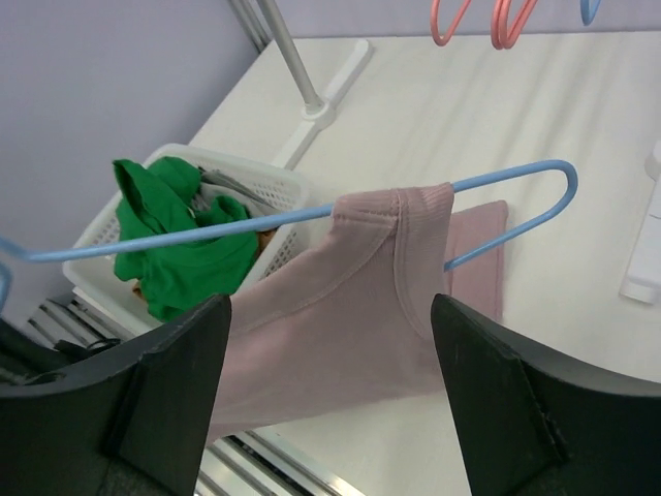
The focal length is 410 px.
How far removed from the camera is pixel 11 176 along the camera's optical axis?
0.655 meters

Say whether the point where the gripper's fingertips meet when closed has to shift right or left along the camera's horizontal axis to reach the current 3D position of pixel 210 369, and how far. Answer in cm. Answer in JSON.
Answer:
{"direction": "left", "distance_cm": 3.7}

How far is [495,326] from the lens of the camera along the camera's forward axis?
0.110m

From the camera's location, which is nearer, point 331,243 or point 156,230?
point 331,243

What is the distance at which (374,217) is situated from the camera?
167mm

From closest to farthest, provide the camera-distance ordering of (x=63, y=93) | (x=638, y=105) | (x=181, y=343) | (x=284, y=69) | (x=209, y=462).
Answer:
(x=181, y=343) → (x=209, y=462) → (x=638, y=105) → (x=63, y=93) → (x=284, y=69)

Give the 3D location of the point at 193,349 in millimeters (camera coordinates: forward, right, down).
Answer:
(110, -39, 27)

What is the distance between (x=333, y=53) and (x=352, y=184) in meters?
0.368

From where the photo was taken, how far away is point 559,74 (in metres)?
0.580

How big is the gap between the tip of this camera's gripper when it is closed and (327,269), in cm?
4.0

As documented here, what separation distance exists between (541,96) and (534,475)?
618mm

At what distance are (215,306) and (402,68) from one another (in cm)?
69.6

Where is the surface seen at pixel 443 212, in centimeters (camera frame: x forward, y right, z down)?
(17.5, 4.7, -1.7)

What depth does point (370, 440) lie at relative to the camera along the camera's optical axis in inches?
16.50

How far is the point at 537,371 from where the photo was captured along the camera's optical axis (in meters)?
0.078

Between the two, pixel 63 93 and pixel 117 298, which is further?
pixel 63 93

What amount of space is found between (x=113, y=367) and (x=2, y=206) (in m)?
0.766

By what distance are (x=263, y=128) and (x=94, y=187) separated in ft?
1.124

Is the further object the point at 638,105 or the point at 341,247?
the point at 638,105

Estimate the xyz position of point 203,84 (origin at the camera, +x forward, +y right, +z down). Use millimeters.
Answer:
(892, -290, -374)

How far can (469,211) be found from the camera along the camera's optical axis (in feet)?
1.687

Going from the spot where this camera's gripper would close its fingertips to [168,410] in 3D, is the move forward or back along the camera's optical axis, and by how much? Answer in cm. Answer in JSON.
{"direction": "back", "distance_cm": 5.5}

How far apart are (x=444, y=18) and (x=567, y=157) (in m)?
0.362

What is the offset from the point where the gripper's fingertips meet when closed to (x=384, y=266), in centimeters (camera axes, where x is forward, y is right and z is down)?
(3.9, 2.5, -1.3)

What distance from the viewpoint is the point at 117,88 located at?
0.747 meters

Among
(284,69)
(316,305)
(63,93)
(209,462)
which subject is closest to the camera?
(316,305)

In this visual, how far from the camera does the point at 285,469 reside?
1.442ft
